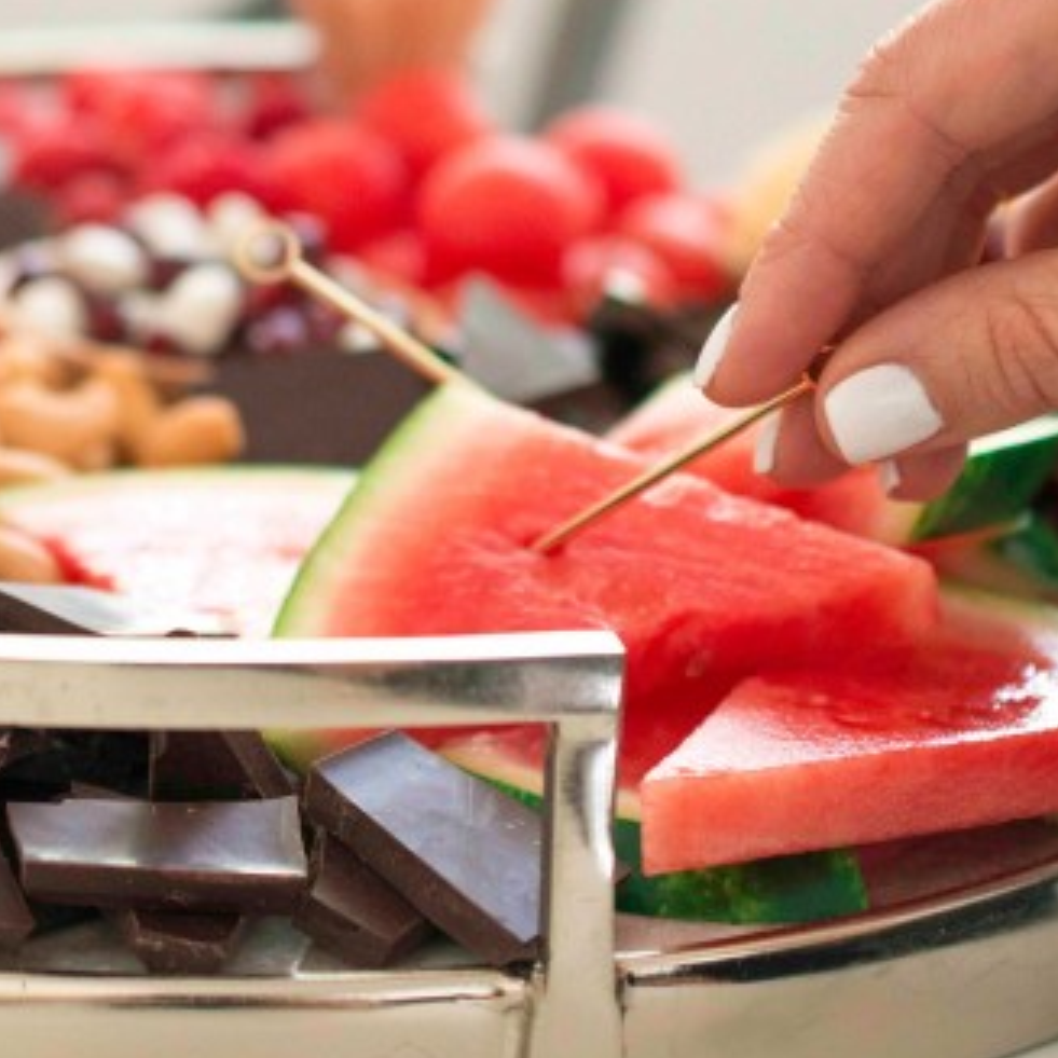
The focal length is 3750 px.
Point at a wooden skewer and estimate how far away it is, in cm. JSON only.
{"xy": [668, 467], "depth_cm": 45.4}
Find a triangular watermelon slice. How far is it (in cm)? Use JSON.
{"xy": [609, 577], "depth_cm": 47.5}
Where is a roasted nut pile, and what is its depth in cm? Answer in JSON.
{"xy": [11, 435], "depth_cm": 58.2}
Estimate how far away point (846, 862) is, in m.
0.44
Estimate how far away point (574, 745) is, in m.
0.40
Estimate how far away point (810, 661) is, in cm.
47.3
